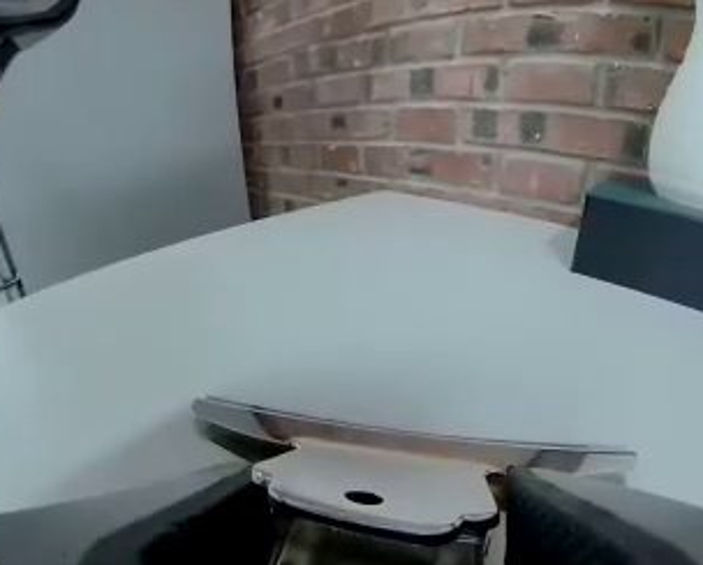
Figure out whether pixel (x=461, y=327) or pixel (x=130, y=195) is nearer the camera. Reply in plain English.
In this photo, of pixel (x=130, y=195) and pixel (x=461, y=327), the one closer to the camera is pixel (x=461, y=327).

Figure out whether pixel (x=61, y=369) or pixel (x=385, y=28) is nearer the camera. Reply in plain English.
In this photo, of pixel (x=385, y=28) and pixel (x=61, y=369), the one closer to the camera is pixel (x=61, y=369).

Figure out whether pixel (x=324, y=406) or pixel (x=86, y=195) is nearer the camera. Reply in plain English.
In this photo, of pixel (x=86, y=195) and pixel (x=324, y=406), the one closer to the camera is pixel (x=324, y=406).

